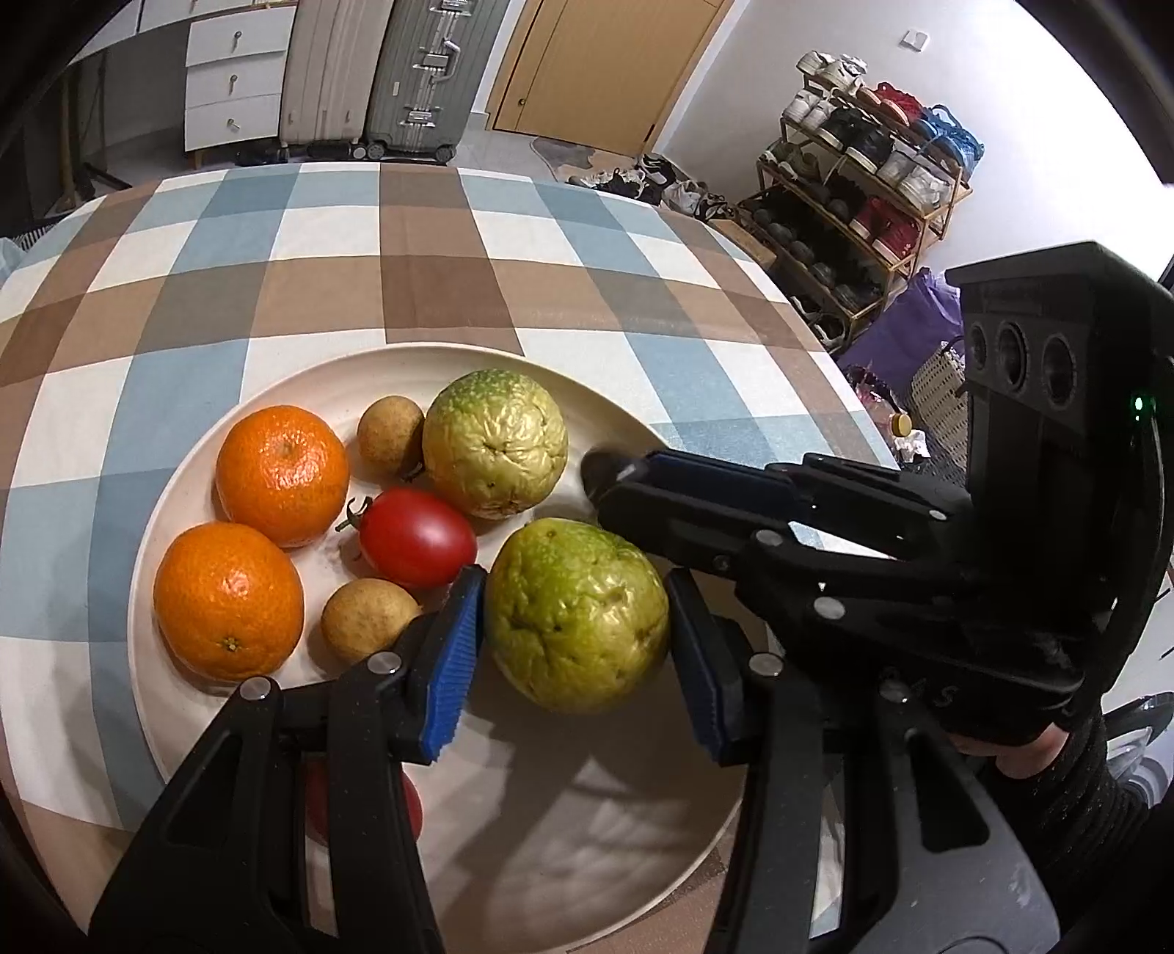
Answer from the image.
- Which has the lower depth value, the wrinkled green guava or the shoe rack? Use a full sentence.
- Between the wrinkled green guava and the shoe rack, the one that comes first in depth is the wrinkled green guava.
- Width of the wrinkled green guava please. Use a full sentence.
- The wrinkled green guava measures 4.3cm across.
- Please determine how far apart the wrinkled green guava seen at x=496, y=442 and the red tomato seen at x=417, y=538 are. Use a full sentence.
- The vector from the wrinkled green guava to the red tomato has a length of 3.3cm.
